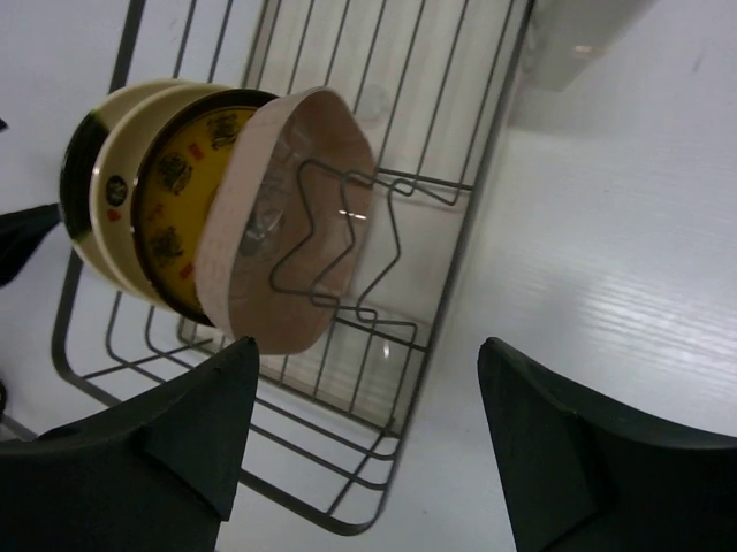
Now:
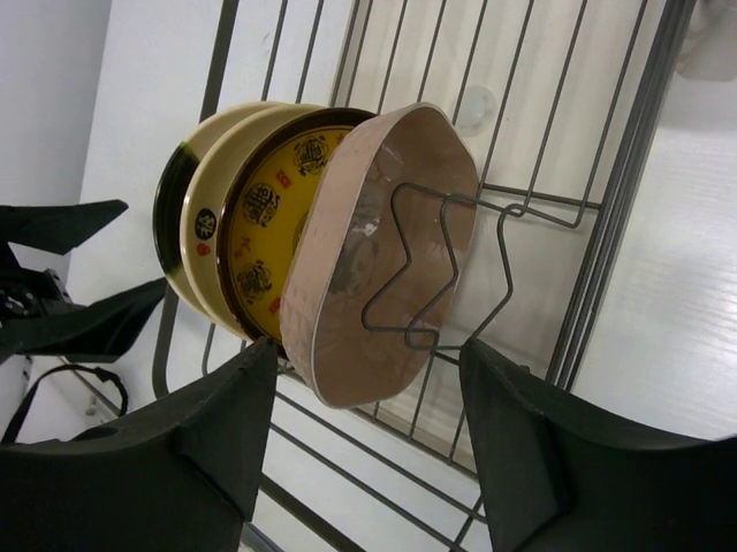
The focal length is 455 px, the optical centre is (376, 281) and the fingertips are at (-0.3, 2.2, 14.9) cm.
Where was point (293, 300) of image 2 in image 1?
[205, 264]
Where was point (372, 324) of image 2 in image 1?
[279, 288]
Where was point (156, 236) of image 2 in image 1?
[63, 202]
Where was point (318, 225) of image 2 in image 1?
[228, 194]
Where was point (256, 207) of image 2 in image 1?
[169, 176]
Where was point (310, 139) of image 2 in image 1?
[222, 117]
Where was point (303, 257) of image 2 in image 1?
[214, 223]
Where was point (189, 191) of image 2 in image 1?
[99, 158]
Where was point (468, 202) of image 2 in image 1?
[365, 182]
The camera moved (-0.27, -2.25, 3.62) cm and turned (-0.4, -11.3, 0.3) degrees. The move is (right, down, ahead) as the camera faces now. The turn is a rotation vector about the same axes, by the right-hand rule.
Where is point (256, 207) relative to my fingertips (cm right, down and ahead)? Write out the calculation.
In image 1: (169, 176)
Lens distortion: small
With the camera's turn undone = (169, 176) rotated by (0.4, 11.3, -0.3) degrees = (269, 180)
Parallax in y = 180 - 207 = -27 px
Pixels from centre = 180 - 281 = -101 px
Depth = (focal length * move down - pixels from centre * move ahead) / parallax = (455 * (-2.25) - (-101) * 3.62) / (-27) = (-1023.75 - (-365.62)) / (-27) = -658.13 / (-27) = 24.4 cm
Right of the camera = (x - centre x) * depth / focal length = (256 - 376) * 24.4 / 455 = -6.4 cm
Down from the camera = (y - centre y) * depth / focal length = (207 - 281) * 24.4 / 455 = -4.0 cm
Offset = (right, down, depth) - fingertips = (-6.4, -4.0, 24.4) - (-0.3, 2.2, 14.9) = (-6.1, -6.2, 9.5) cm
Between the fingers? no
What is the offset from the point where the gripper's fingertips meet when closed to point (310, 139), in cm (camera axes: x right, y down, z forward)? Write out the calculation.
In image 1: (222, 117)
Lens distortion: small
With the camera's turn undone = (222, 117) rotated by (0.4, 11.3, -0.3) degrees = (316, 121)
Parallax in y = 121 - 139 = -18 px
Pixels from centre = 121 - 281 = -160 px
Depth = (focal length * move down - pixels from centre * move ahead) / parallax = (455 * (-2.25) - (-160) * 3.62) / (-18) = (-1023.75 - (-579.2)) / (-18) = -444.55 / (-18) = 24.7 cm
Right of the camera = (x - centre x) * depth / focal length = (310 - 376) * 24.7 / 455 = -3.6 cm
Down from the camera = (y - centre y) * depth / focal length = (139 - 281) * 24.7 / 455 = -7.7 cm
Offset = (right, down, depth) - fingertips = (-3.6, -7.7, 24.7) - (-0.3, 2.2, 14.9) = (-3.3, -9.9, 9.8) cm
Between the fingers? no
